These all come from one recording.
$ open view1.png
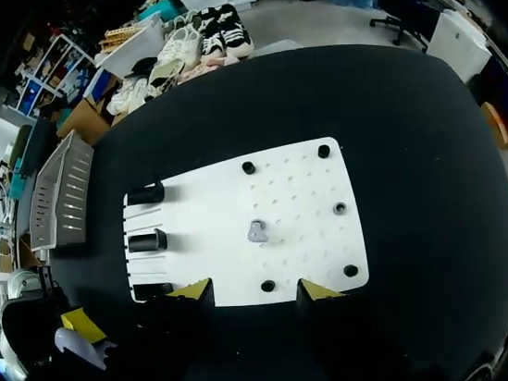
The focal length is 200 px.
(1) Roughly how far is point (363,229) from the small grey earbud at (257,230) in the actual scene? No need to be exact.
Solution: around 11 cm
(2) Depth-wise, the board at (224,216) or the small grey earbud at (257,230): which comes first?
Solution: the small grey earbud
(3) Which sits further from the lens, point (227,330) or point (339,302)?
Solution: point (227,330)
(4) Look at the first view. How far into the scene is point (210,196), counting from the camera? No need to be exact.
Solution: around 21 cm
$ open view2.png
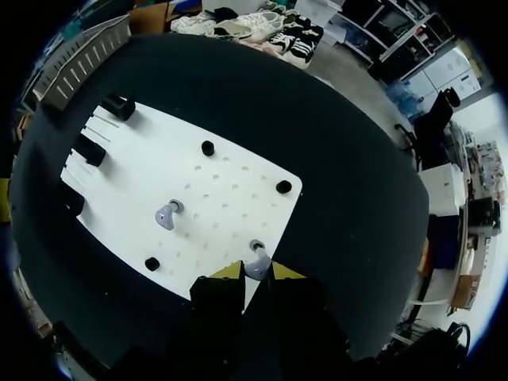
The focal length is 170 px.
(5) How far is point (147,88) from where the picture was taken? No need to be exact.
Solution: around 15 cm
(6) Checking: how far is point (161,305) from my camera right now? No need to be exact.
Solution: around 13 cm
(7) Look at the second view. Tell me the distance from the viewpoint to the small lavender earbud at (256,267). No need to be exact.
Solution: around 11 cm
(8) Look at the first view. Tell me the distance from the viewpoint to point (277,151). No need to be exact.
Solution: around 21 cm
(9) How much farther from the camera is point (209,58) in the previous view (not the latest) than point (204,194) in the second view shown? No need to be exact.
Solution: 46 cm
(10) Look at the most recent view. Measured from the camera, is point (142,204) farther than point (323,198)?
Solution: no
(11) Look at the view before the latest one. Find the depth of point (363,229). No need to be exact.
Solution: around 17 cm
